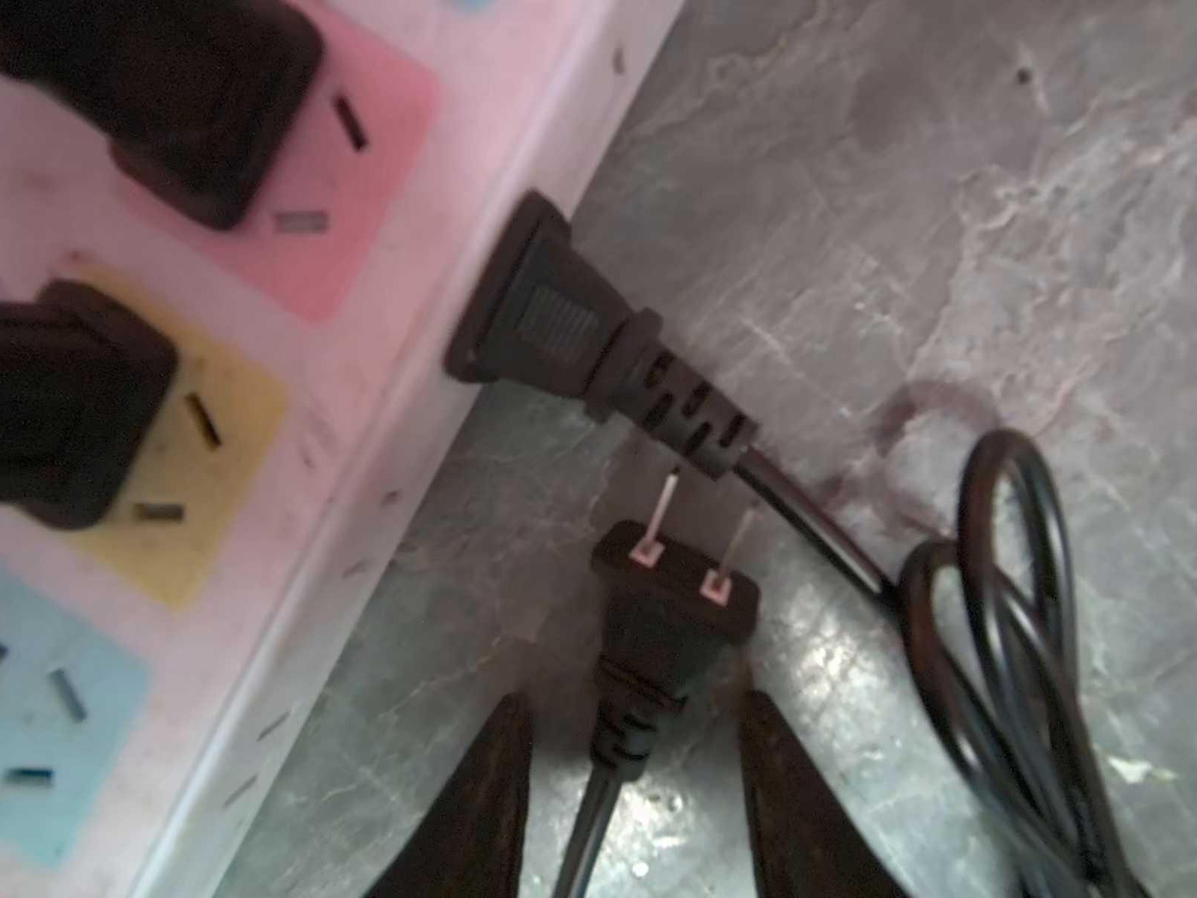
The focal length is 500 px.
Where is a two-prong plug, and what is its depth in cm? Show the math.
Location: (681, 609)
Endpoints: (603, 625), (754, 626)
Size in the image = √((754 − 603)² + (626 − 625)²) = 151 px
Real size ≈ 2.6 cm
Distance from the camera = focal length × real size / size in the image = 500 × 2.6 / 151 = 8.6 cm
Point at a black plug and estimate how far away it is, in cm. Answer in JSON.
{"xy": [551, 331], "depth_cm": 7.3}
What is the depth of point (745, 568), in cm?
9.6
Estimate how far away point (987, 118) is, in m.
0.09
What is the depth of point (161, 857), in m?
0.07
